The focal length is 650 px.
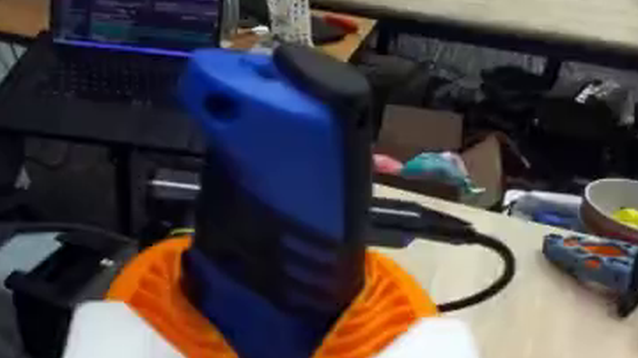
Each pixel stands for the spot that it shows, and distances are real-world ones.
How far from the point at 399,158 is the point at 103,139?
506mm

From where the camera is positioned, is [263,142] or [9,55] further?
[9,55]

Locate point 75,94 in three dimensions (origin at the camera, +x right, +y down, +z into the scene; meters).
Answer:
(-0.391, -0.136, 1.015)

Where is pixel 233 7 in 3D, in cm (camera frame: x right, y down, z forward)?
(-20.8, -41.1, 155.7)

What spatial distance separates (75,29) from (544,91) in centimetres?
198.9

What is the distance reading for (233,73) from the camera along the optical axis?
13.6cm

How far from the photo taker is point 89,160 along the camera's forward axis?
2.47 metres

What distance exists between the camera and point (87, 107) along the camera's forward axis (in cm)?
99.2

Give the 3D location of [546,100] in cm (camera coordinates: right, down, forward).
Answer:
(84.9, -29.5, 253.8)

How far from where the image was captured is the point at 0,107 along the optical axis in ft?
3.23

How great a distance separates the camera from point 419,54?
3.44m

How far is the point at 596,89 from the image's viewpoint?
8.581ft

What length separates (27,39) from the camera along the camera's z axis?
1577mm

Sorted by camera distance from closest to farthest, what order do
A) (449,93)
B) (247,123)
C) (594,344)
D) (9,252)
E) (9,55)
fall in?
(247,123)
(9,252)
(594,344)
(9,55)
(449,93)

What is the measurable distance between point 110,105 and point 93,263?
658 mm

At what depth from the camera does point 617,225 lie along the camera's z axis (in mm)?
871

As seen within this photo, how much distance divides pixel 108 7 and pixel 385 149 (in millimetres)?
540

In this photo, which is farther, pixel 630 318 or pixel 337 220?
pixel 630 318

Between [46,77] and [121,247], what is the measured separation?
746 millimetres

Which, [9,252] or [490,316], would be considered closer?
[9,252]

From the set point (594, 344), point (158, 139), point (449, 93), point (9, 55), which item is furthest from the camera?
point (449, 93)

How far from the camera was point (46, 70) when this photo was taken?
1.06 metres

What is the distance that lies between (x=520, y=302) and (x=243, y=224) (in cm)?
62.8
